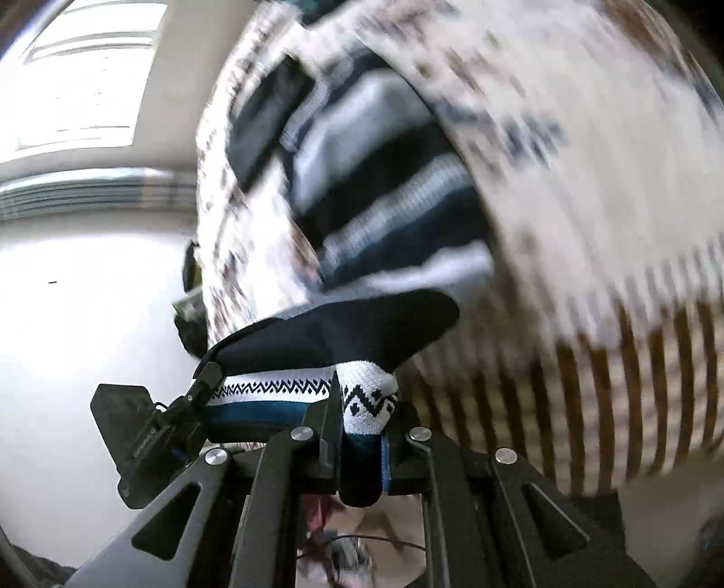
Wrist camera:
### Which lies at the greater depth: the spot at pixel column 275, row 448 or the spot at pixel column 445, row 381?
spot at pixel column 445, row 381

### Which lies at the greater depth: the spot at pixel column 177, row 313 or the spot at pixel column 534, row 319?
spot at pixel column 177, row 313

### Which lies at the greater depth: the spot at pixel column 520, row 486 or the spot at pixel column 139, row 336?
spot at pixel column 139, row 336

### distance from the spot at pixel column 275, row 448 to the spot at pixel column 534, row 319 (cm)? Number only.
24.0

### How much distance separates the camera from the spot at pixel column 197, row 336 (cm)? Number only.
166.9

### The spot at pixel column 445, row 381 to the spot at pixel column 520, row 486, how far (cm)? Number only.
25.4

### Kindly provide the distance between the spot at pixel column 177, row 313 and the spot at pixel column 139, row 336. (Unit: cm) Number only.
37.9

